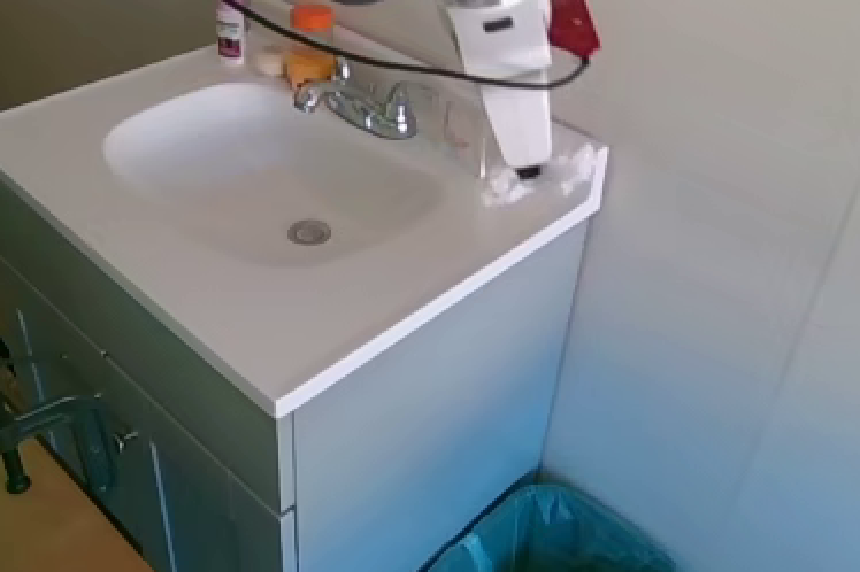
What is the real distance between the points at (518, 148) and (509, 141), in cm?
0.9
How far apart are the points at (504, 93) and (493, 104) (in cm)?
1.2
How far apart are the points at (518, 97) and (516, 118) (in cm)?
1.6
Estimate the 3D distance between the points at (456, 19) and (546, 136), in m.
0.11
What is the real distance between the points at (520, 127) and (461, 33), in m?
0.08
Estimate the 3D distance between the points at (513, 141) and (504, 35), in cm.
7.9
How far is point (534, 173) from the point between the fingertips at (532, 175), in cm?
1.3
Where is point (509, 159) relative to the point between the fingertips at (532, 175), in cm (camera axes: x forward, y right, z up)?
-14.2, -4.1, 0.7
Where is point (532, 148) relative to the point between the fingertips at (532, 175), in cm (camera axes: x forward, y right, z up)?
-15.0, -2.5, 1.5
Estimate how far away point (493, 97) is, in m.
0.66
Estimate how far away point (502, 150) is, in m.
0.68
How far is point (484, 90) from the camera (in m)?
0.66
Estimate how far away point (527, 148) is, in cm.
67.7
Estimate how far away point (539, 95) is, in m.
0.65
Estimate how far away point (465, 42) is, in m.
0.66
